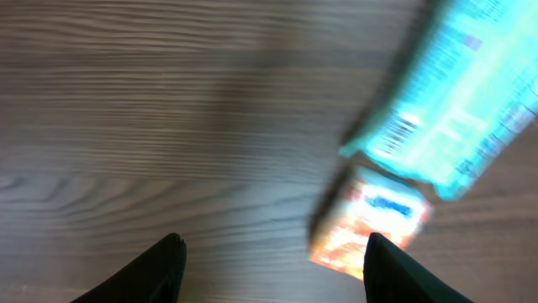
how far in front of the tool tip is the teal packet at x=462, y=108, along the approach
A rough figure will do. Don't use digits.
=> Three inches.
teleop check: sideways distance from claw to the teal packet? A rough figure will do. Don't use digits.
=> Right by four inches.
